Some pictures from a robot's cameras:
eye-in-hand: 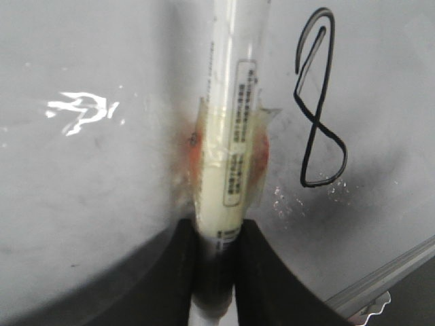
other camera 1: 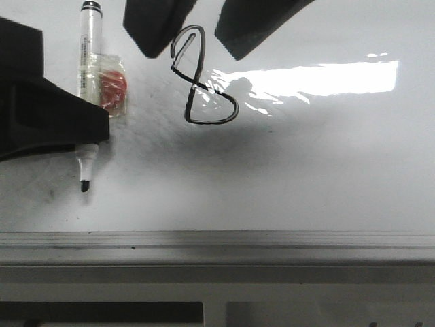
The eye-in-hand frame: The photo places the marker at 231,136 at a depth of 9.1 centimeters.
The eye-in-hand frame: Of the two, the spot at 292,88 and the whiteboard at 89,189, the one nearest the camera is the whiteboard at 89,189.
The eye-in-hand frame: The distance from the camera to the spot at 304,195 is 17.7 centimeters.
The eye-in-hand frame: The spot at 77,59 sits 9.3 centimeters from the camera.
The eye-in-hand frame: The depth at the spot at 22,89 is 8.7 centimeters.
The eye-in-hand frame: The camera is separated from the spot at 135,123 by 10.8 centimeters.
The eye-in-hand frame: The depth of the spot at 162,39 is 10.8 centimeters.
